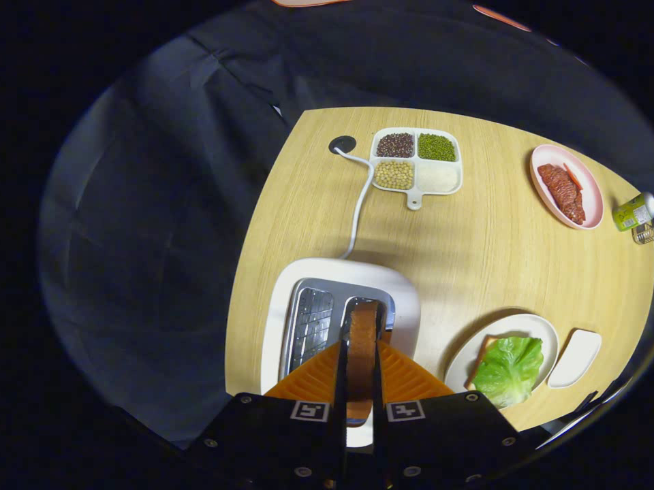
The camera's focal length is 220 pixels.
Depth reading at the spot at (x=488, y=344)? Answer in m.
0.219

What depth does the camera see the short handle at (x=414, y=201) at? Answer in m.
0.310

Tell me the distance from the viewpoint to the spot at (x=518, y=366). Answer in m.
0.179

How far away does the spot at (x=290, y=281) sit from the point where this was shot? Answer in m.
0.178

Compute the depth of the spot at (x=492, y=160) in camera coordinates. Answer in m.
0.297

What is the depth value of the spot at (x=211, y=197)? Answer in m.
0.686

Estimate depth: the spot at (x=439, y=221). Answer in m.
0.308

